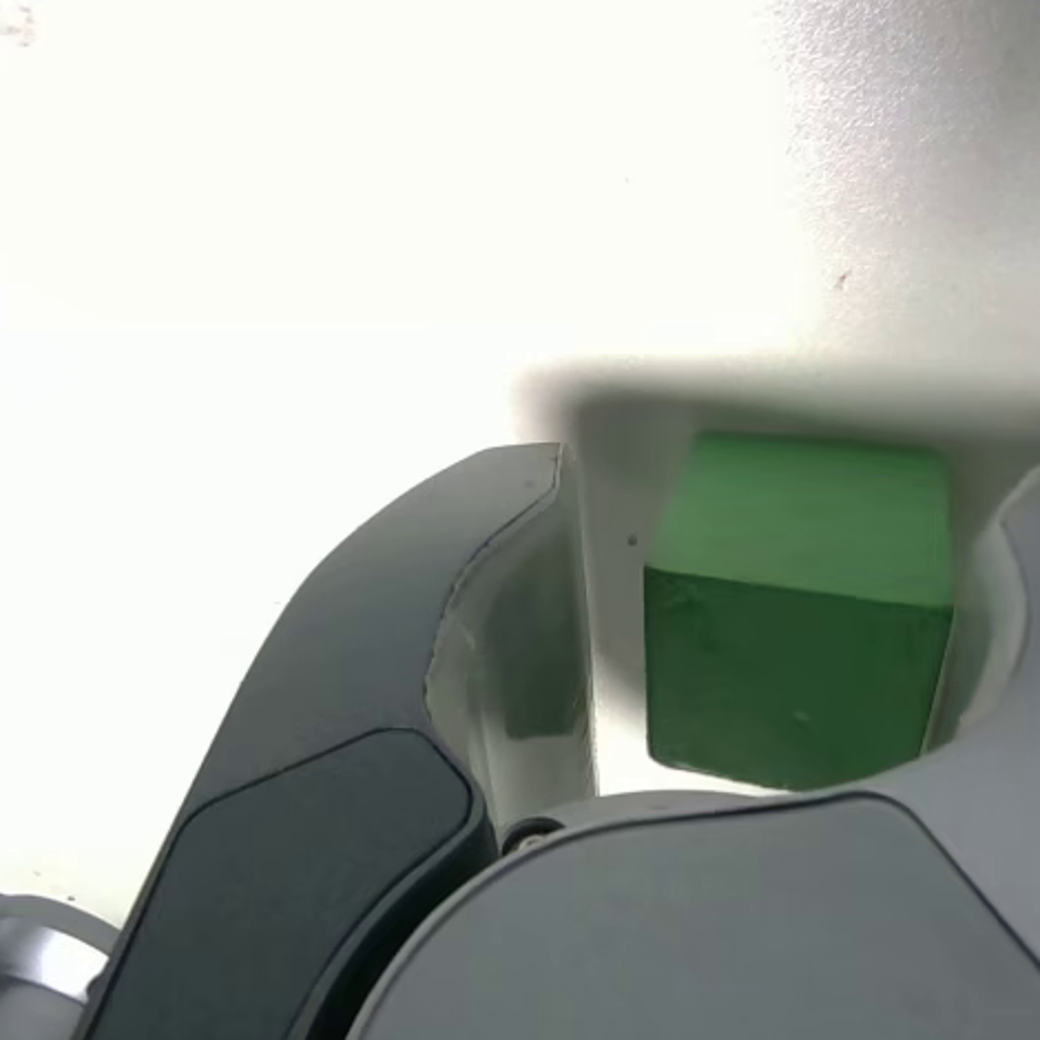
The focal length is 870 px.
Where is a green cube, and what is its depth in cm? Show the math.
Location: (797, 576)
Edge pixels: (644, 598), (948, 629)
Span in pixels = sqrt((948 - 644)**2 + (629 - 598)**2) = 306 px
Physical span ~ 3.8 cm
Distance from the camera = focal length * physical span / span in pixels = 870 * 3.8 / 306 = 10.8 cm
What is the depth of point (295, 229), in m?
0.15
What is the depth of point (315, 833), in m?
0.07
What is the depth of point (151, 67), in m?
0.14
